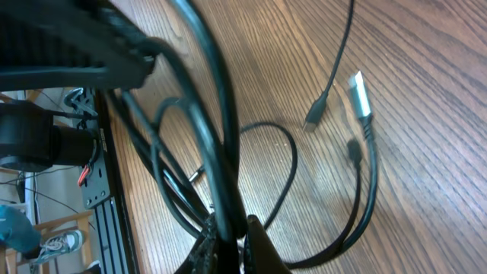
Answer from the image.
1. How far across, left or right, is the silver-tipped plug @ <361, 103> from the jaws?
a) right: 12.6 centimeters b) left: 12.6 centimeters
a)
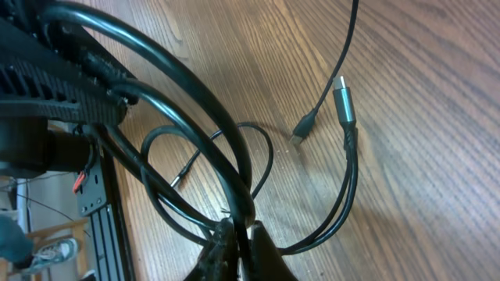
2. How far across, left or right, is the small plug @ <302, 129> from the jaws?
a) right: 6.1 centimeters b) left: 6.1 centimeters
a)
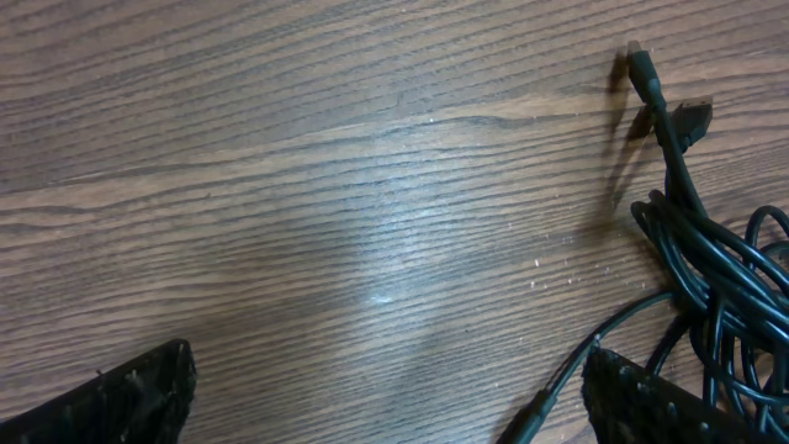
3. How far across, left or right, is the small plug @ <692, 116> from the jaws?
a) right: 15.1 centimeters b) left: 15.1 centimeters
a)
